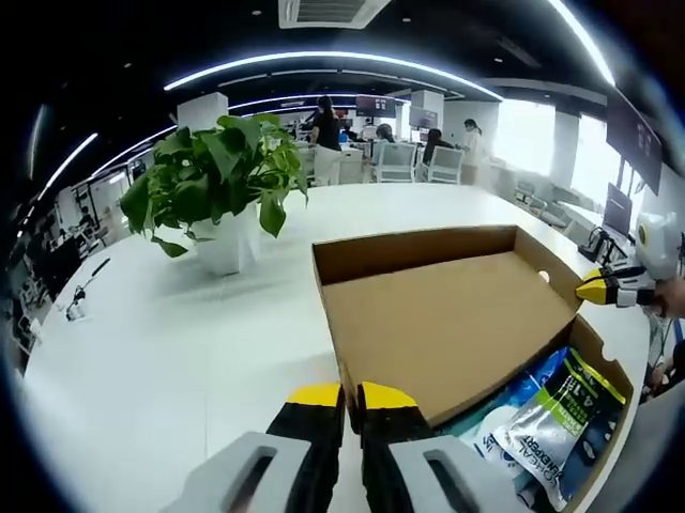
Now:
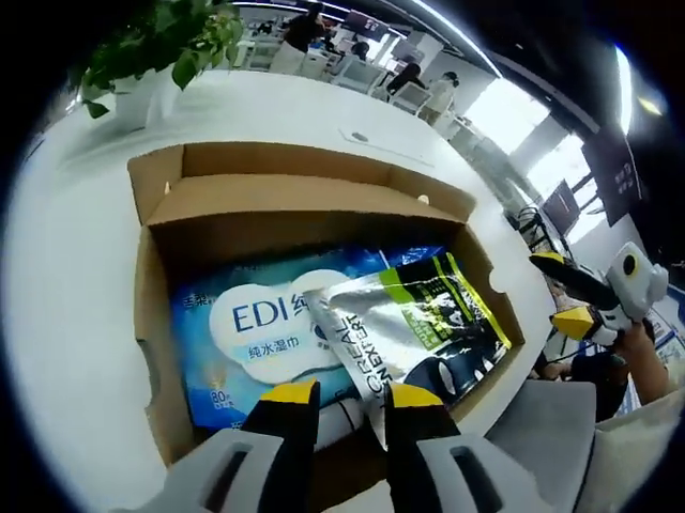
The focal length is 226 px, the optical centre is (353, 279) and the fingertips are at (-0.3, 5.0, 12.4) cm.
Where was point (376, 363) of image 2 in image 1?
[546, 461]
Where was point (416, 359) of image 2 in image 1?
[570, 447]
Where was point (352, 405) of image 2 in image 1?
[528, 493]
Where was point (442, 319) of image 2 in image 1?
[579, 408]
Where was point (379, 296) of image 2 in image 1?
[539, 413]
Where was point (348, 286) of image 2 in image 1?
[518, 416]
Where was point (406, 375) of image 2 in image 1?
[565, 461]
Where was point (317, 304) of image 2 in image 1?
[502, 437]
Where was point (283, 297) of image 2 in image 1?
[476, 442]
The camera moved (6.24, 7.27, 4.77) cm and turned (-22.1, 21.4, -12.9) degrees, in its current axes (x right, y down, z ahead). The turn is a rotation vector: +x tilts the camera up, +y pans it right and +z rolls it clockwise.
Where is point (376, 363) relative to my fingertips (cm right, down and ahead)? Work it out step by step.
Same point in image 1: (546, 461)
Lens distortion: too large to triangulate
Depth by eye ≈ 13.3 cm
Right of the camera ≈ 1.4 cm
Down from the camera ≈ 5.2 cm
Offset = (right, down, depth) − fingertips = (1.4, 5.2, 13.3) − (-0.3, 5.0, 12.4) = (1.7, 0.2, 0.9) cm
Between the fingers? maybe
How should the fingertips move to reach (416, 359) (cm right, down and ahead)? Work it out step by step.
Same point in image 1: (570, 447)
Lens distortion: too large to triangulate
Depth by eye ≈ 14.1 cm
Right of the camera ≈ 4.2 cm
Down from the camera ≈ 5.4 cm
Offset = (right, down, depth) − fingertips = (4.2, 5.4, 14.1) − (-0.3, 5.0, 12.4) = (4.5, 0.4, 1.7) cm
Between the fingers? no
